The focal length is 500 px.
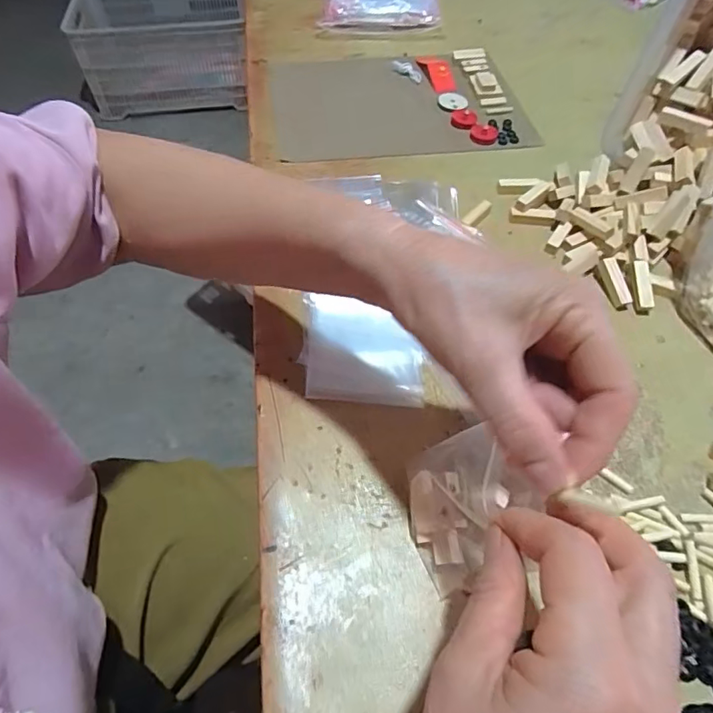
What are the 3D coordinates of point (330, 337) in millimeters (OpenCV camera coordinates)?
(-20, -16, 383)

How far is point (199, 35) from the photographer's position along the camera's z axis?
169.1 cm

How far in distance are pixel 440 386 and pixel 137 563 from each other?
28.9 centimetres

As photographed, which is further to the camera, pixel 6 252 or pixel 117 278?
pixel 117 278

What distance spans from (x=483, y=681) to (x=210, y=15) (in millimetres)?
2549

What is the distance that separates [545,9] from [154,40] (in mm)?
1527

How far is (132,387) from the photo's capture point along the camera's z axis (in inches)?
52.66

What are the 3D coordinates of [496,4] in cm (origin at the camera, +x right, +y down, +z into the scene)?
(21.4, -53.9, 72.8)

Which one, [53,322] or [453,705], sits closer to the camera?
[453,705]

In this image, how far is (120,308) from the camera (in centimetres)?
137.0

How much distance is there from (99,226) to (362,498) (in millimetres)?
237

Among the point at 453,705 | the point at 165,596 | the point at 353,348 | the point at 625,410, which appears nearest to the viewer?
the point at 453,705

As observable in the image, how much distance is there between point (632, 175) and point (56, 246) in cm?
47.1

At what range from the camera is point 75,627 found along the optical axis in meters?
0.317

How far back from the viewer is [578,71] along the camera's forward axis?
0.636 meters

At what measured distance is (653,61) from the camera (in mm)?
436

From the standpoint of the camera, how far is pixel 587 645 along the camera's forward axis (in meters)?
0.157

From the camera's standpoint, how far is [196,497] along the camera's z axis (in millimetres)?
444

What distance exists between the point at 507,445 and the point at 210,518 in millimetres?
315

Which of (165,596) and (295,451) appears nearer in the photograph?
(295,451)

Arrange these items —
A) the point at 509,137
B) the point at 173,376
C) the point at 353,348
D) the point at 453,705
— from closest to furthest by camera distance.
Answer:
the point at 453,705
the point at 353,348
the point at 509,137
the point at 173,376

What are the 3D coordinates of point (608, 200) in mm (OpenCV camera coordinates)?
(235, -147, 466)

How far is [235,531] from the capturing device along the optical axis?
1.419 feet
